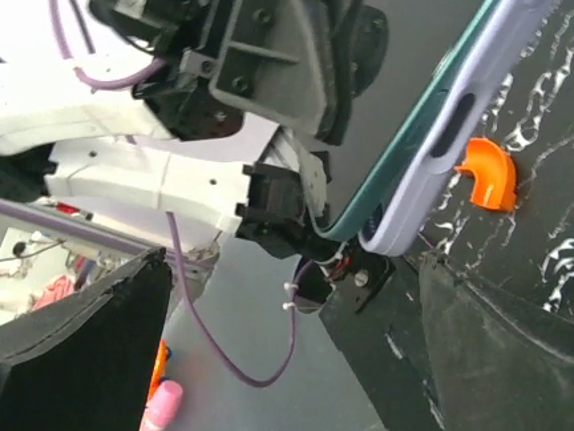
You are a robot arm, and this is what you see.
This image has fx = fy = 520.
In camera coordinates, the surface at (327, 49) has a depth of 17 centimetres.
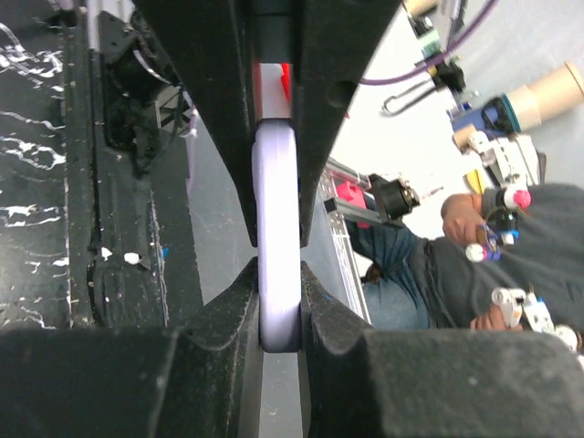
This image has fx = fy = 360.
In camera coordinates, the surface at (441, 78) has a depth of 214 centimetres.
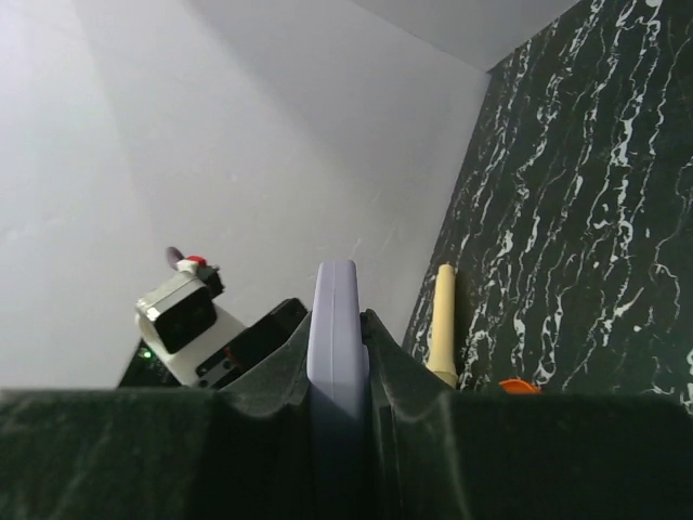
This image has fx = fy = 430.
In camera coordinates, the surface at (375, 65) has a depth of 87 centimetres.
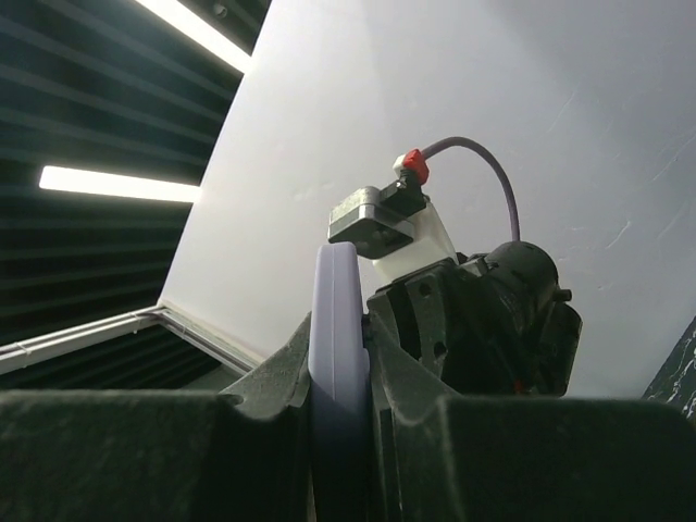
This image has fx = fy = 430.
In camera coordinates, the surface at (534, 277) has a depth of 29 centimetres.
